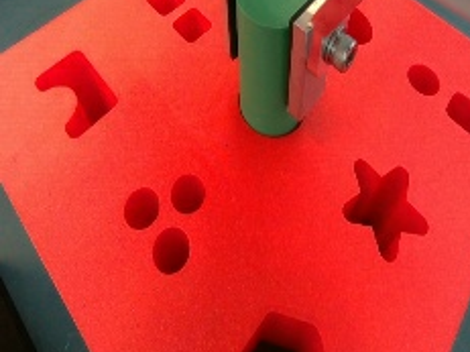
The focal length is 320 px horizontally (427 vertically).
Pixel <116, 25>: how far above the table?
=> Pixel <116, 25> is 1.8in above the table.
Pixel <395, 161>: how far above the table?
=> Pixel <395, 161> is 1.9in above the table.
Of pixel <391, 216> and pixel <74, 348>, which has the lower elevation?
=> Of pixel <391, 216> and pixel <74, 348>, pixel <74, 348> is lower.
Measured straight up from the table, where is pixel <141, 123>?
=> Relative to the table, the height of pixel <141, 123> is 1.9in.
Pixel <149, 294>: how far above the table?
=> Relative to the table, the height of pixel <149, 294> is 1.9in.
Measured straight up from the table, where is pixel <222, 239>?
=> Relative to the table, the height of pixel <222, 239> is 1.9in.
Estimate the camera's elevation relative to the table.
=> The camera is 6.9in above the table.
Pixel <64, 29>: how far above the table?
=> Measured up from the table, pixel <64, 29> is at 1.8in.
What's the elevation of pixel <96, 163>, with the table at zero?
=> Measured up from the table, pixel <96, 163> is at 1.9in.
